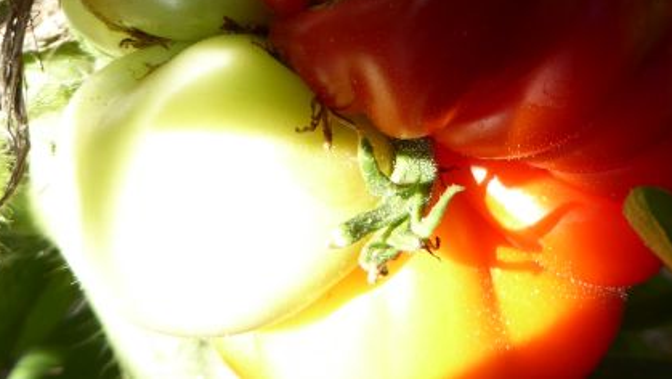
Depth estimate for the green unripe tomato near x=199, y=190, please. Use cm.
36.4

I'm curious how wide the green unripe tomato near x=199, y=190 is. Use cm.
5.8

